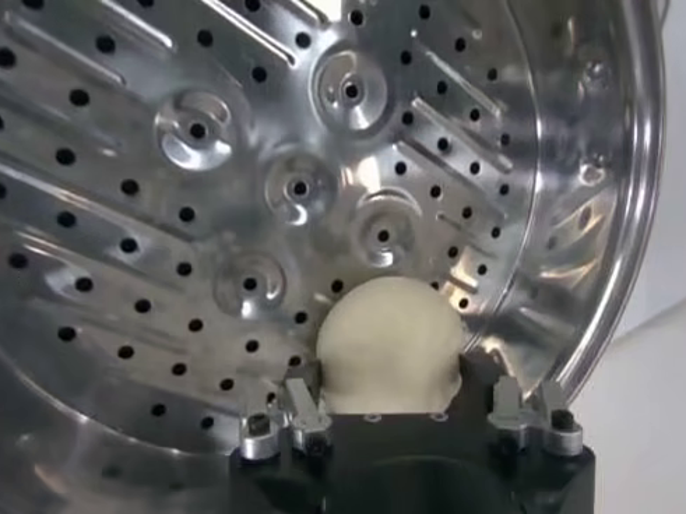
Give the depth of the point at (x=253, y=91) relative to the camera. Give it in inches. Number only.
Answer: 8.0
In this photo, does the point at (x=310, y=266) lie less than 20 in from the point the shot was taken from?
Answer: yes
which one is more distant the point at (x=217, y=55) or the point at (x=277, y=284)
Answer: point at (x=277, y=284)
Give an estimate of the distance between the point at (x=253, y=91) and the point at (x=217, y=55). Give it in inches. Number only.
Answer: 0.8
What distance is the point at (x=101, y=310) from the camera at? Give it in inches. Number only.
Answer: 8.1
